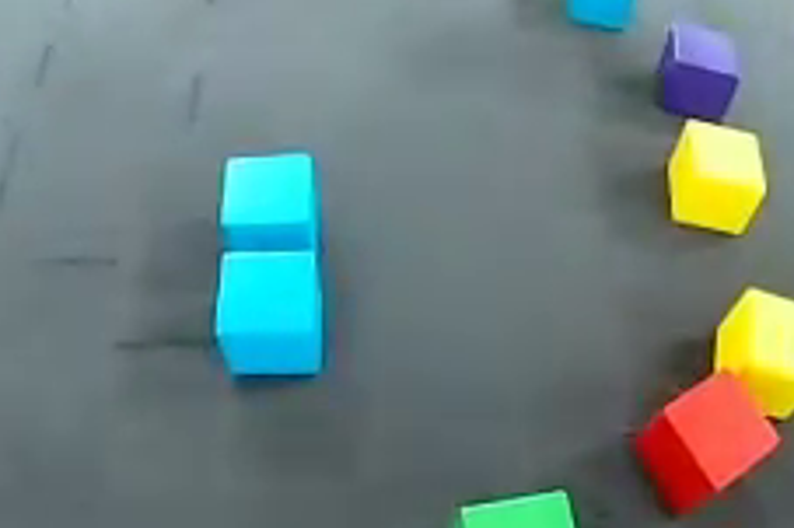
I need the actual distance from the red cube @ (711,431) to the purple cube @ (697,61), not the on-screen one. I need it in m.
roughly 0.168 m
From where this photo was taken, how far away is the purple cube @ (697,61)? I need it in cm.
roughly 26.4 cm
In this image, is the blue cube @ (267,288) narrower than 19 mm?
no
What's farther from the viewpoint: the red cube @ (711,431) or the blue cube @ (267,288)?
the blue cube
